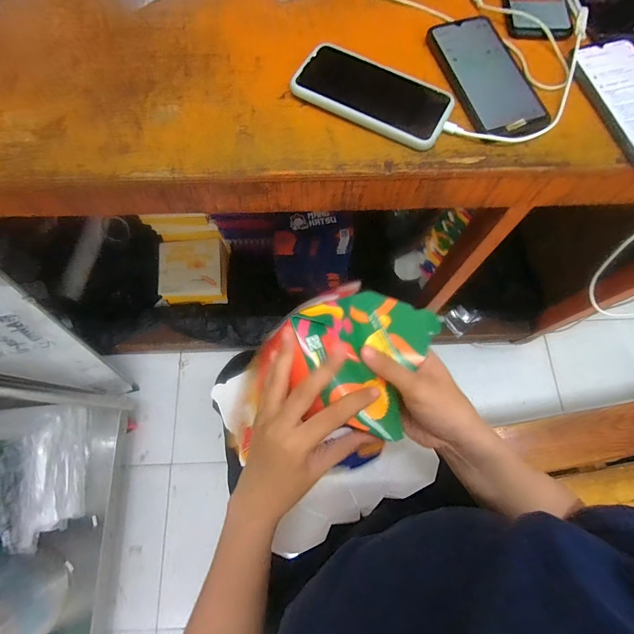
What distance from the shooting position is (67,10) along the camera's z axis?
44.8 centimetres

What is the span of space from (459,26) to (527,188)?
0.710 feet

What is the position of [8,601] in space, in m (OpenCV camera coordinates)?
(-0.588, 0.542, 0.670)

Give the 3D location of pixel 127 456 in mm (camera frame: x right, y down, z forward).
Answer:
(-567, 416, 1050)

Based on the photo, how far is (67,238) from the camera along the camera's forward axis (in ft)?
3.712

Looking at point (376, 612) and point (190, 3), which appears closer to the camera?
point (376, 612)

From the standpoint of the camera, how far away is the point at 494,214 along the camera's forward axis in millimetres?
497

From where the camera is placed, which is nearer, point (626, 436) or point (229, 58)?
point (229, 58)

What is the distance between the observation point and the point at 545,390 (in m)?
1.174

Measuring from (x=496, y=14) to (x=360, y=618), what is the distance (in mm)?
658

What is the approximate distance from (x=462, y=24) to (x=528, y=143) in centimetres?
18.1

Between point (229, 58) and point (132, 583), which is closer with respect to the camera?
point (229, 58)

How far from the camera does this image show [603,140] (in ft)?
1.246

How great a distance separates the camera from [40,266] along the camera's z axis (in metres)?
1.067

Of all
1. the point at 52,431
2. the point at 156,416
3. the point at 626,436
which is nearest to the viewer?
the point at 626,436

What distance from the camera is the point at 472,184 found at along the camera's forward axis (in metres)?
0.391

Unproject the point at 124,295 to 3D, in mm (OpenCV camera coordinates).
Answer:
(-613, -69, 1116)

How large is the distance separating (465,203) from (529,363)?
98.1 cm

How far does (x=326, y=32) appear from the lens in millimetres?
438

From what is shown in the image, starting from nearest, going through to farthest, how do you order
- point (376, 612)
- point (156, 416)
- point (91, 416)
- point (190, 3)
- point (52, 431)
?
point (376, 612) < point (190, 3) < point (52, 431) < point (91, 416) < point (156, 416)

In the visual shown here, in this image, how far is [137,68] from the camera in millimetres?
418

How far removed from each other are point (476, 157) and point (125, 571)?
1264mm

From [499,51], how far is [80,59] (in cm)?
49.9
